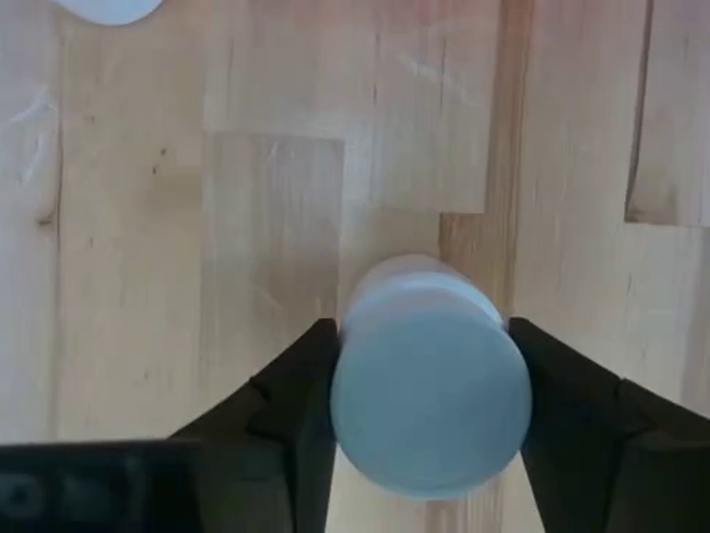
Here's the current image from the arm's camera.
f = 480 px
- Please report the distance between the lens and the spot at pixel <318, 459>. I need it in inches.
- 3.2 inches.
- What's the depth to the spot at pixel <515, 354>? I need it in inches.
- 3.3 inches.
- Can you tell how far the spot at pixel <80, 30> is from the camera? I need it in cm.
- 15.1 centimetres.
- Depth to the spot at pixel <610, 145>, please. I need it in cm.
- 14.3 centimetres.
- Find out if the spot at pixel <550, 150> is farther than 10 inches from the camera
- No.
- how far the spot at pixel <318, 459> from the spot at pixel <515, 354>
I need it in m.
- 0.038 metres.
